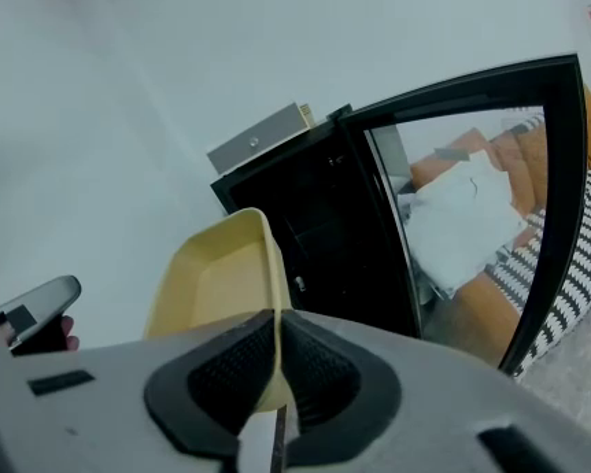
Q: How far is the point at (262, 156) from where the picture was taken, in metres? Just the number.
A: 0.460
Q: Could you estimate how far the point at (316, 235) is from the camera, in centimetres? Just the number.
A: 83.9
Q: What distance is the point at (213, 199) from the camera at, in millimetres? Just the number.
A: 821
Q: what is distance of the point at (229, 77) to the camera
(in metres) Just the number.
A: 0.605
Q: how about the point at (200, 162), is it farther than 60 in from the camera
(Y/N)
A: N.
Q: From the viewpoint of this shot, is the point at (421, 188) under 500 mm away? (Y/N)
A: N.
